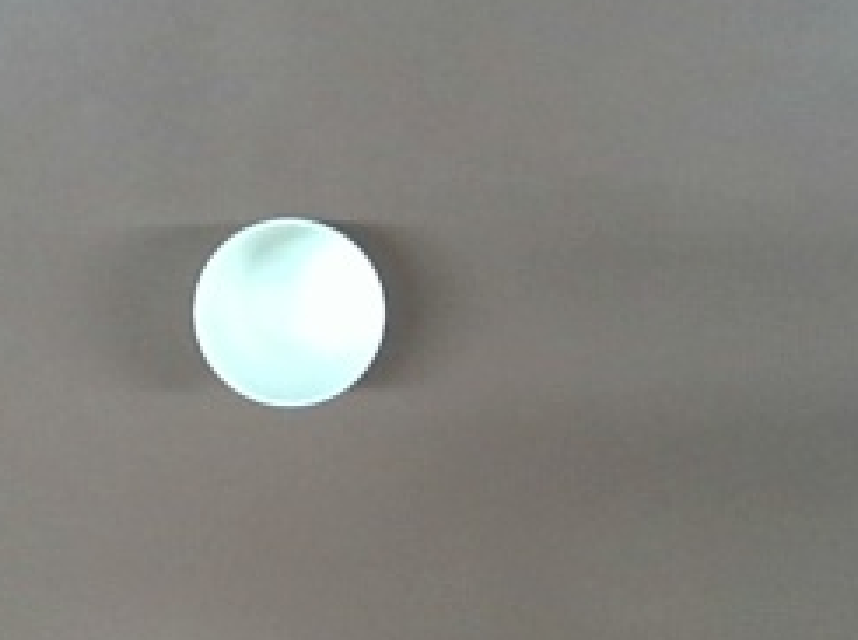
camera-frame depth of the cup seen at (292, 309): 0.546 m.
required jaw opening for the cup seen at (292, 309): 0.077 m.
